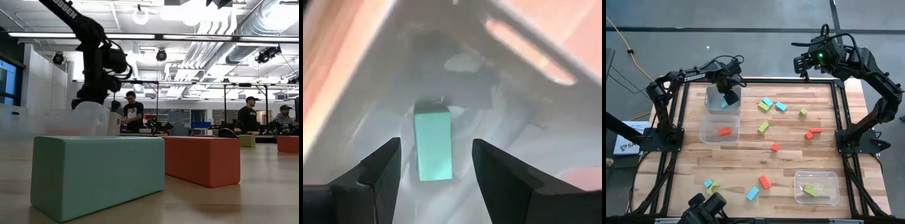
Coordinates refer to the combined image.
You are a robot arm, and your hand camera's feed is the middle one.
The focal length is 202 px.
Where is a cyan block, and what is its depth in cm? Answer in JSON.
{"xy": [432, 149], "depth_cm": 16.9}
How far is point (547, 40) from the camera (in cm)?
16.4
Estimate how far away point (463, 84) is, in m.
0.169
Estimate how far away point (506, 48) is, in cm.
16.5
